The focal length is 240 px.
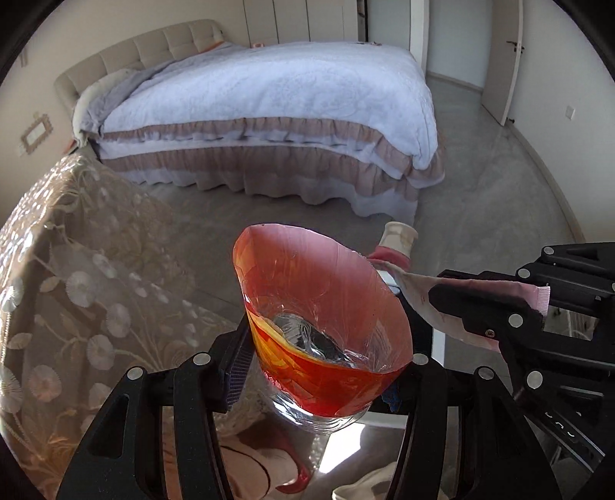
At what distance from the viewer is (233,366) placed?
2.88 inches

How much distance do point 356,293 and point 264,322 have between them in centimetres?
3.7

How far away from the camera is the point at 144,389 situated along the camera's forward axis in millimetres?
54

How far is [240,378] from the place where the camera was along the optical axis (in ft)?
0.258

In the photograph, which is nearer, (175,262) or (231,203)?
(175,262)

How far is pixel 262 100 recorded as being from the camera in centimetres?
51.7

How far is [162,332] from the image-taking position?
16.3cm

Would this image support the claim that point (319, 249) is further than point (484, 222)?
No

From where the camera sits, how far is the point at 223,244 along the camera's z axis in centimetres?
74.9

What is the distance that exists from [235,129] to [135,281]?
2.006ft

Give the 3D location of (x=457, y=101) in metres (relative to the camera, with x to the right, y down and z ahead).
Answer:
(1.545, -1.625, 1.696)

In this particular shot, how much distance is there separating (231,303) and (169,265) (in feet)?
1.029

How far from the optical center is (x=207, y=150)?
0.733 m

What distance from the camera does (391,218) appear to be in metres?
0.741

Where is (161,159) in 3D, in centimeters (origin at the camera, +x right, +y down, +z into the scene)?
(-66.5, -44.3, 84.8)

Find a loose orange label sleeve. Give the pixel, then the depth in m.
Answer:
(318,308), 0.098 m

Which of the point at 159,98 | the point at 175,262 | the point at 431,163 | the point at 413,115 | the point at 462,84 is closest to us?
the point at 175,262

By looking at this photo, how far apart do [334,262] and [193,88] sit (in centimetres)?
81.6

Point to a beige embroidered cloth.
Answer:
[77,269]
